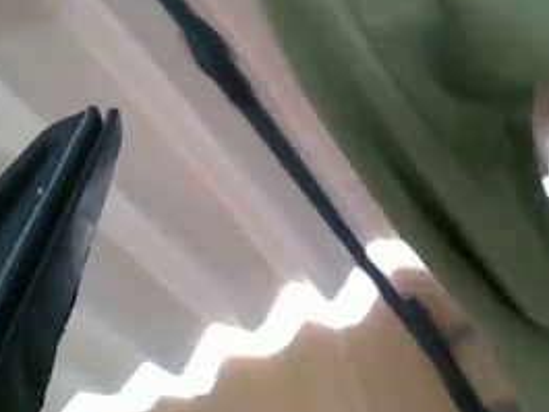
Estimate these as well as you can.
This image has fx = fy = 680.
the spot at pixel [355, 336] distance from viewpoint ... 1.34 meters.
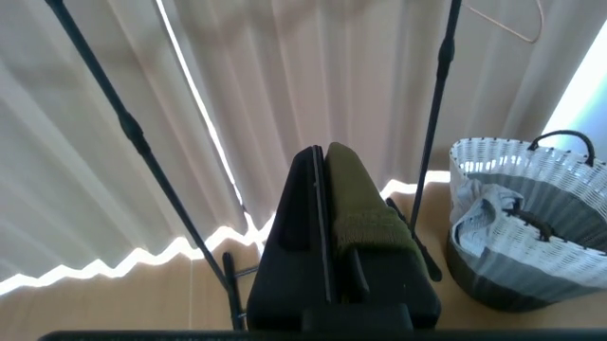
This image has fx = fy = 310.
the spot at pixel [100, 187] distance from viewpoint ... 1.05 meters.
